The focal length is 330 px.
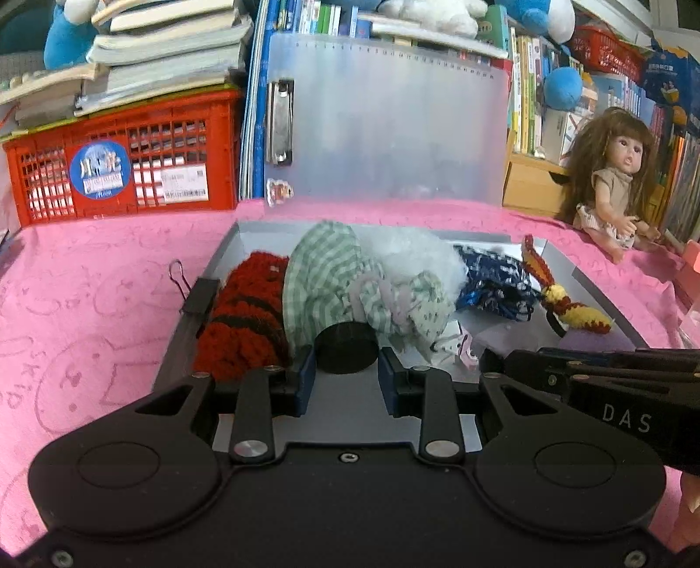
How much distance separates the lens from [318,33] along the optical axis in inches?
12.35

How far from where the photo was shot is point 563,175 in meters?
0.440

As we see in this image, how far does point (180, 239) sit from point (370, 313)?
236 mm

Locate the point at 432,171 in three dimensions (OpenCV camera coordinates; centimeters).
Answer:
(11.0, -13.5, 40.3)

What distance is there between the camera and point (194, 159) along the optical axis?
33.5 cm

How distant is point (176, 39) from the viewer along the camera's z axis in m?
0.249

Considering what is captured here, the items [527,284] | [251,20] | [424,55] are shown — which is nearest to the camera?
[527,284]

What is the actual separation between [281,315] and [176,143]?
0.291m

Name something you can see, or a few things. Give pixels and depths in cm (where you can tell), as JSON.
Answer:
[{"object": "red crate", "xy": [127, 166], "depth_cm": 32.2}, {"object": "grey tray", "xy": [591, 284], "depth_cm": 22.5}, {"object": "binder clip", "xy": [188, 289]}, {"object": "green checked cloth", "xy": [333, 280], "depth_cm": 17.2}, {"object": "black round lid", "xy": [348, 350], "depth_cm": 13.9}]

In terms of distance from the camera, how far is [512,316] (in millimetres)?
203

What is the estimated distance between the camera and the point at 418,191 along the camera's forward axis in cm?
40.9

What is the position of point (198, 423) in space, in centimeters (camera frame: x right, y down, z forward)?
(-3.7, 3.7, 6.9)

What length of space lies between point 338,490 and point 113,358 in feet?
0.609

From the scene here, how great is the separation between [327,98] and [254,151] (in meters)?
0.110

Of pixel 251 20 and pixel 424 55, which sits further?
pixel 424 55

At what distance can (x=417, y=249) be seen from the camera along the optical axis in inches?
8.93

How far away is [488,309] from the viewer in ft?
0.676

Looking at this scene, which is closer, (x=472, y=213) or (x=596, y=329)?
(x=596, y=329)
